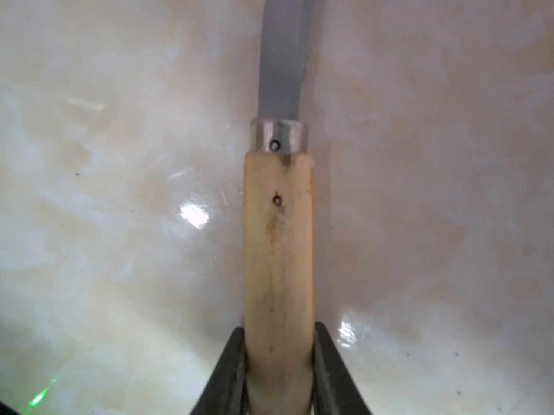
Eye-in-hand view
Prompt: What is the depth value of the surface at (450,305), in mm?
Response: roughly 88 mm

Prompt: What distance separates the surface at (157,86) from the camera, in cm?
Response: roughly 8.1 cm

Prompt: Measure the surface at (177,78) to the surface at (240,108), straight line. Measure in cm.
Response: roughly 2.2 cm

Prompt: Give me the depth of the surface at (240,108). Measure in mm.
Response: roughly 80 mm

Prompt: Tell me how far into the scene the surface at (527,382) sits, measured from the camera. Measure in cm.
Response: roughly 9.2 cm

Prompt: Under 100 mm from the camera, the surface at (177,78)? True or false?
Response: true

